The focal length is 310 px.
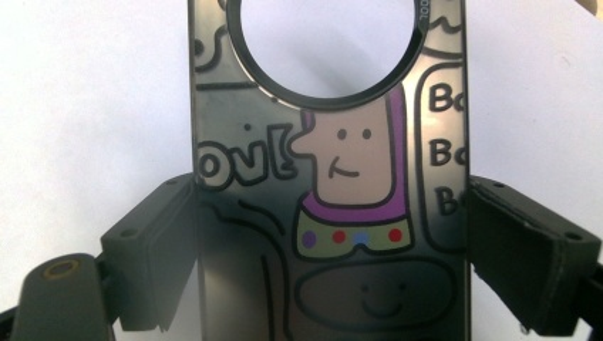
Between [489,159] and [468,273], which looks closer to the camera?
[468,273]

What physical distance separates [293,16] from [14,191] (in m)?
0.157

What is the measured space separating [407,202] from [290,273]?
0.034 metres

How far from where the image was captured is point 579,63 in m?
0.153

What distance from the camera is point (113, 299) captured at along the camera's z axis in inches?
2.49

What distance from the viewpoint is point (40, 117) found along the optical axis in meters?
0.149

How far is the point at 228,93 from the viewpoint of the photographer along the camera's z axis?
7.5cm

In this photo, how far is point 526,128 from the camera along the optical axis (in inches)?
5.71

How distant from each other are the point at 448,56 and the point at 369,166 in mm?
33

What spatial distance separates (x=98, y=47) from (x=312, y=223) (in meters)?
0.154

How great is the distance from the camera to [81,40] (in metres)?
0.158

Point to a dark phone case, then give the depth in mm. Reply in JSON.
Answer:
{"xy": [330, 176], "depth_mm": 74}

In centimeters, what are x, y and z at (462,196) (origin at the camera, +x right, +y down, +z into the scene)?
(3.9, 0.7, 7.5)

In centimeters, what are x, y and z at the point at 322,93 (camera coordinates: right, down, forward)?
(1.0, -3.7, 15.0)

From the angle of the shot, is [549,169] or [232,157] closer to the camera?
[232,157]

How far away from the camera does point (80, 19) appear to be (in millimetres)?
161

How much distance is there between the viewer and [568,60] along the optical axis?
0.153 metres
